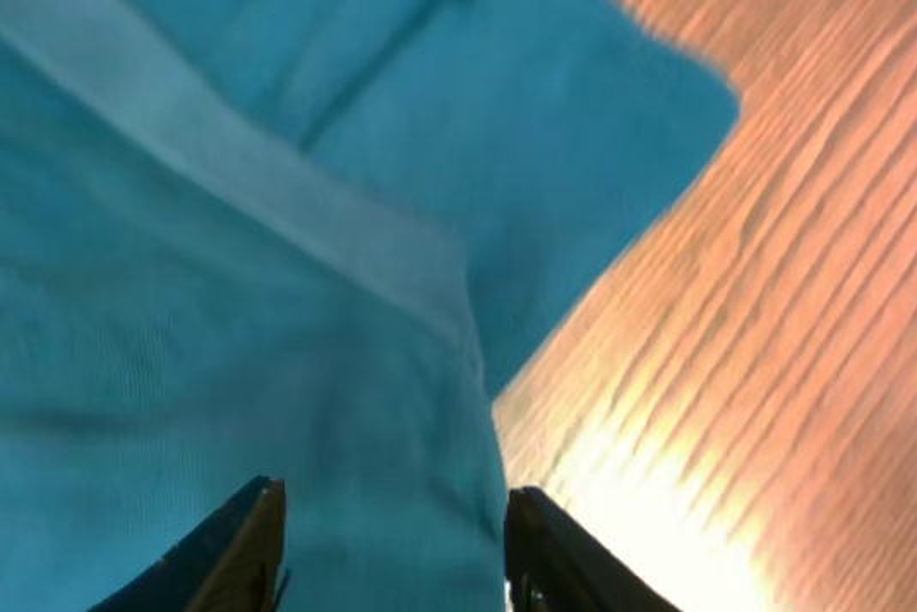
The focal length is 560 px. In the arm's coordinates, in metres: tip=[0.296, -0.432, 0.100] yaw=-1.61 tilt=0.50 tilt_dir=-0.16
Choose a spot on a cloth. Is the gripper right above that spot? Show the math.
Cloth: at (125, 352)
Going straight down, the gripper lands at: (381, 430)
Gap right in the image ≈ -0.077 m
Gap up in the image ≈ 0.023 m
Image right, in the arm's axes = (cos(yaw), sin(yaw)) = (cos(-1.61), sin(-1.61)) = (-0.039, -0.999)
Image up, in the arm's axes = (-sin(yaw), cos(yaw)) = (0.999, -0.039)
Move = gap right × image right + gap up × image up = -0.077 × (-0.039, -0.999) + 0.023 × (0.999, -0.039) = (0.026, 0.076) m
Goal = tip + move = (0.296, -0.432) + (0.026, 0.076) = (0.322, -0.356) m
Distance to move = √(0.026² + 0.076²) = 0.080 m
Lined up (within 0.02 m)? 0.080 ≥ 0.02, so no
